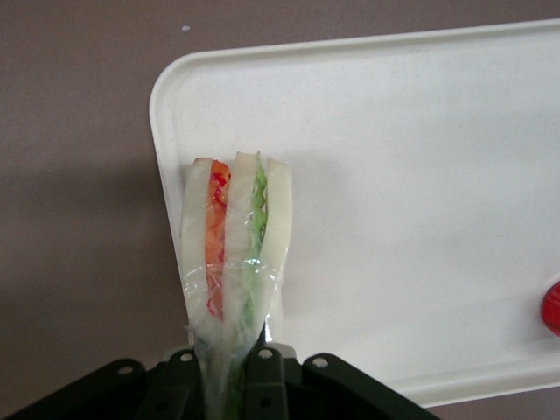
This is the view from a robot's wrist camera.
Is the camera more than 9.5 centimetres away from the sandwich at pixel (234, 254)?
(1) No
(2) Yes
(2)
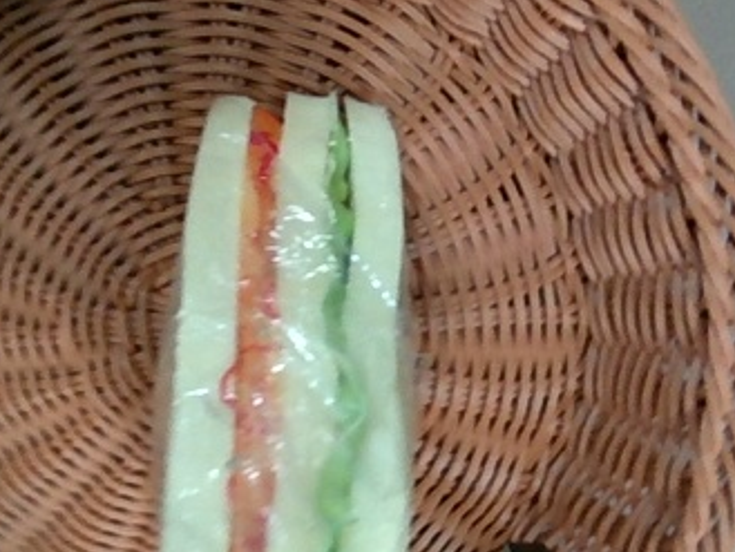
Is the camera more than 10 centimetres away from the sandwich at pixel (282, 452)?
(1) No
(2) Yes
(2)
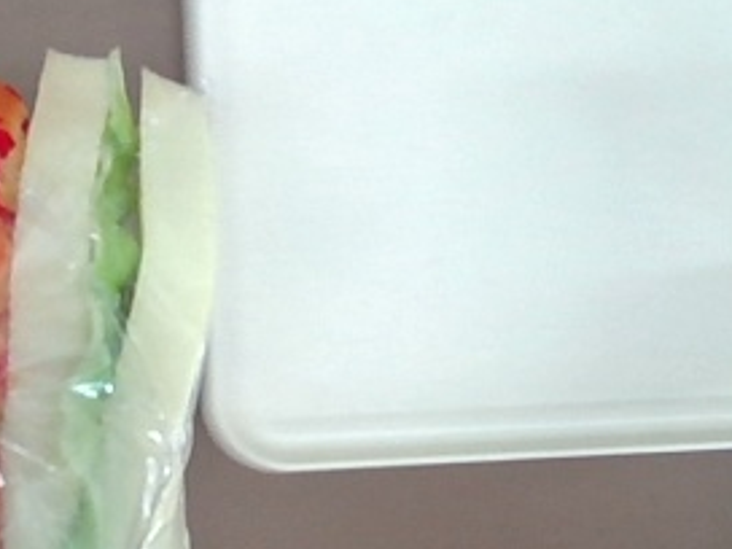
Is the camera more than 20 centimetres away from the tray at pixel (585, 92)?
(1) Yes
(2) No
(1)
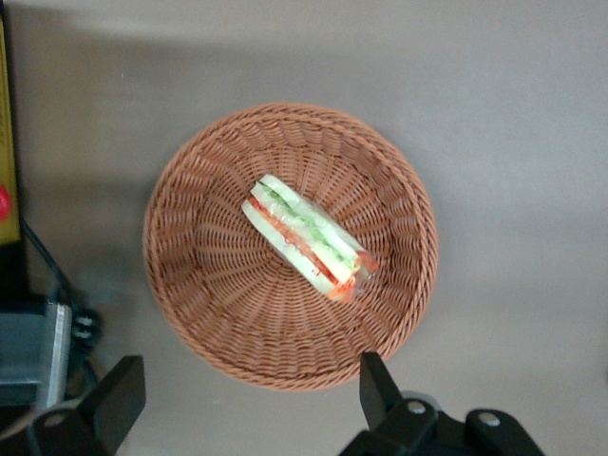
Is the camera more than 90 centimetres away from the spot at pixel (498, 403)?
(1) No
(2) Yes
(1)
